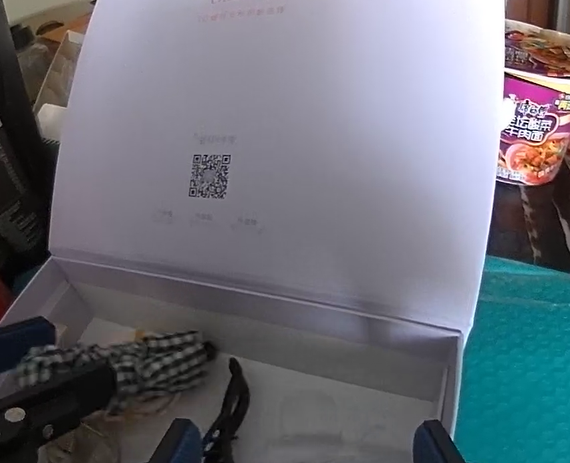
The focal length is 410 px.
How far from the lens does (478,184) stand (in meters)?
0.131

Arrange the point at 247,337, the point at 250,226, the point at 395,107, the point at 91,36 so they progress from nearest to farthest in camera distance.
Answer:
the point at 395,107, the point at 250,226, the point at 247,337, the point at 91,36

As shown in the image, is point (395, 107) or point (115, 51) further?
point (115, 51)

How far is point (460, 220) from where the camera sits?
0.133m

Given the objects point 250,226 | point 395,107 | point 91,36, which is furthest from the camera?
point 91,36

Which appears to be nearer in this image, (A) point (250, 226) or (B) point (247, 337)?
(A) point (250, 226)

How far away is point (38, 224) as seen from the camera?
28.9cm

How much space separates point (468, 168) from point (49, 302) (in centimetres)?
22.1

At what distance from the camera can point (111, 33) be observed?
0.659 ft

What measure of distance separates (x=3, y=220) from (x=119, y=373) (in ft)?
0.647

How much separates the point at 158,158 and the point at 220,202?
0.040 meters

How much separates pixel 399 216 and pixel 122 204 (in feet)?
0.418

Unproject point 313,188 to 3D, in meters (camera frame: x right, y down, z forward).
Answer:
(0.010, -0.016, 0.153)

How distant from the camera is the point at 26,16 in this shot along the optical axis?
358mm

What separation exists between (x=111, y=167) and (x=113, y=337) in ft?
0.325

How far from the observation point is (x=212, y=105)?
0.171 meters

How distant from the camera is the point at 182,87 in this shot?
17.8 cm

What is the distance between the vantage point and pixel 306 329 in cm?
16.4

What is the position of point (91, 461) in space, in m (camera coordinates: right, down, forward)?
(-0.092, 0.101, 0.153)

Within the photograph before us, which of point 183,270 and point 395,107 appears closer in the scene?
point 395,107

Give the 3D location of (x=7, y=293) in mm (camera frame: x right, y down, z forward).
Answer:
(-194, 32, 238)

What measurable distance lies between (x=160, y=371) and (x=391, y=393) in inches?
4.12

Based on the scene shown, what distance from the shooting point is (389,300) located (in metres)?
0.143
